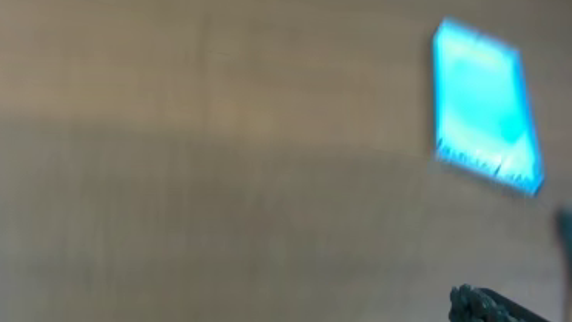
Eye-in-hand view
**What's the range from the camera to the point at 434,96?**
13.7 in, roughly.

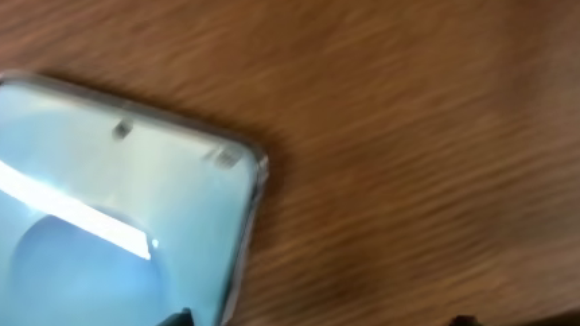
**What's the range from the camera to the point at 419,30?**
4.3 in, roughly.

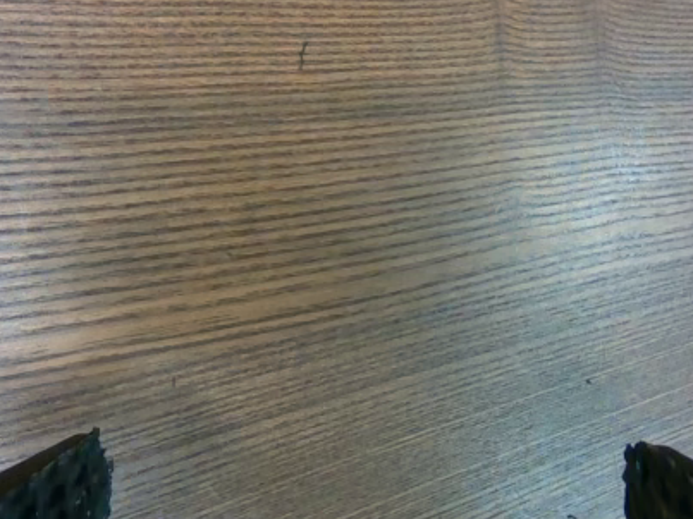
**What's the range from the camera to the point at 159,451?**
5.1 in, roughly.

